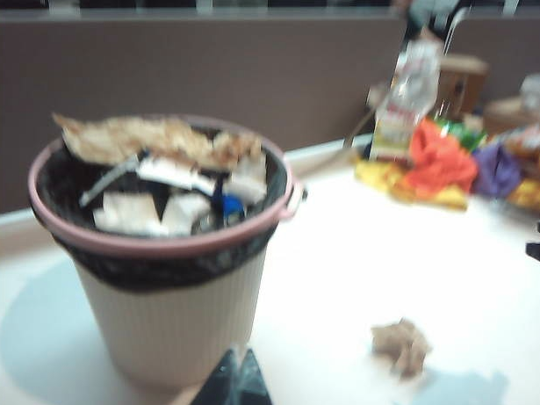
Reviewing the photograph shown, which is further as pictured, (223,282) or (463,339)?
(463,339)

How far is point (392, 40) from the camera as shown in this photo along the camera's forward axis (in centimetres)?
96.0

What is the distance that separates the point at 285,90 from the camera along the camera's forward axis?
86.6cm

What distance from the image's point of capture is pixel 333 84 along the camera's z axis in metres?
0.936

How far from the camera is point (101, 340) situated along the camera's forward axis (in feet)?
1.745

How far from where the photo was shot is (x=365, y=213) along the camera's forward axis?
825 mm

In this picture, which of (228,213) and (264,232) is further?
(228,213)

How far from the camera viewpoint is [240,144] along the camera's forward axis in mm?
447

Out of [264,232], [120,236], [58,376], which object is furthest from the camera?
[58,376]

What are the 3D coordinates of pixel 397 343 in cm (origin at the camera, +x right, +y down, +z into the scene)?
(17.0, 18.9, 53.0)

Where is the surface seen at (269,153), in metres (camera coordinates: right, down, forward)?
(-0.001, -0.056, 0.454)

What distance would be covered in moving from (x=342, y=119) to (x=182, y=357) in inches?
29.41

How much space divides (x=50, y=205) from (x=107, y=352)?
0.259 meters

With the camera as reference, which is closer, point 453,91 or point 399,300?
point 399,300

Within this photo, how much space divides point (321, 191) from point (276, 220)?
53.3 cm

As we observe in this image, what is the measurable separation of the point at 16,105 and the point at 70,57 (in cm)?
10.8

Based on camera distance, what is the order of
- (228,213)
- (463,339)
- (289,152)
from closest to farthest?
(228,213) → (463,339) → (289,152)

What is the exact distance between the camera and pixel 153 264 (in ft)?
1.036

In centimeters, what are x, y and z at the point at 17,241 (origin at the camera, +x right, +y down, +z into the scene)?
(-42.3, 6.5, 68.1)

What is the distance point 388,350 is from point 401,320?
52 millimetres

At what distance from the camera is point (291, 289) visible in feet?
2.068

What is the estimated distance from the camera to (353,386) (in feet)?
1.636

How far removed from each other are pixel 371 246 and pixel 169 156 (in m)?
0.442
